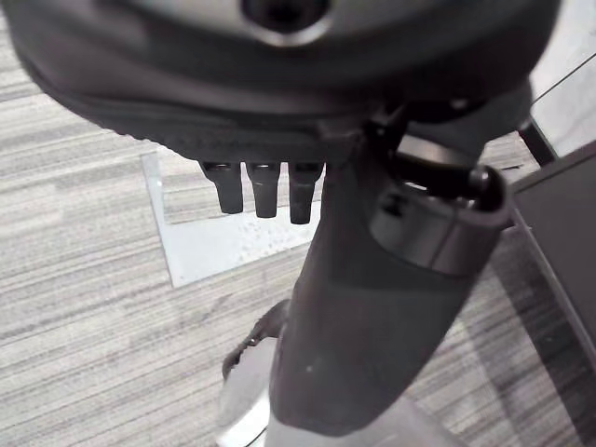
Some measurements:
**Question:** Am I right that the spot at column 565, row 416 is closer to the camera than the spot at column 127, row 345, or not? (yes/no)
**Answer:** No.

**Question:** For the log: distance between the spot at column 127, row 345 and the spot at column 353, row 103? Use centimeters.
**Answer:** 63.3 centimetres.

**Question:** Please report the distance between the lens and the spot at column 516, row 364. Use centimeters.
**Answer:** 67.4 centimetres.

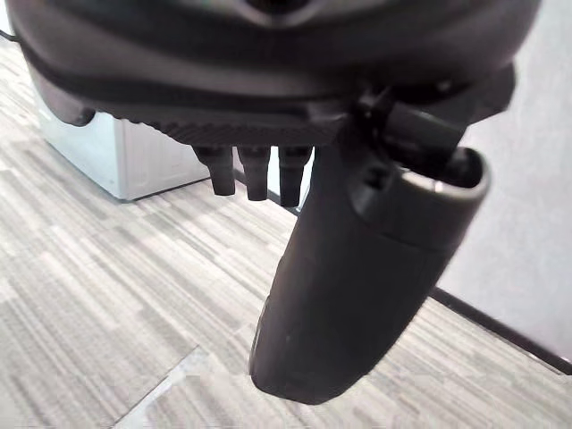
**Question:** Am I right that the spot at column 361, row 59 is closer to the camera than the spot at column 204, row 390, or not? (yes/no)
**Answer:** Yes.

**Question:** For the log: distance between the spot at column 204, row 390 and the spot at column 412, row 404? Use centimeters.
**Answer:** 55.6 centimetres.

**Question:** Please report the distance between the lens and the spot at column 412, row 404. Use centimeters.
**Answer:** 73.2 centimetres.

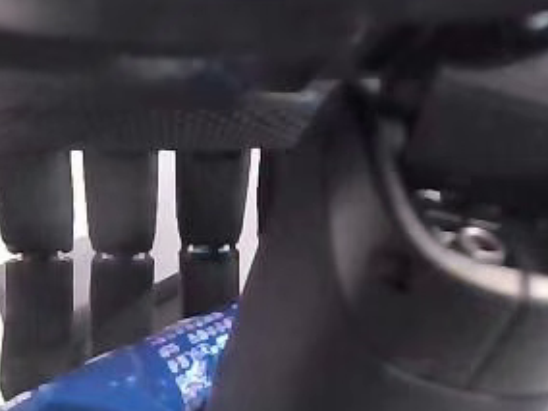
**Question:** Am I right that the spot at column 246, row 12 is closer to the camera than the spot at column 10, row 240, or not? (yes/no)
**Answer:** Yes.

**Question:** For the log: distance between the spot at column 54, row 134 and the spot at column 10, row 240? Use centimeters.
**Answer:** 6.8 centimetres.

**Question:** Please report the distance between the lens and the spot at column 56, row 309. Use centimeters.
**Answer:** 13.4 centimetres.

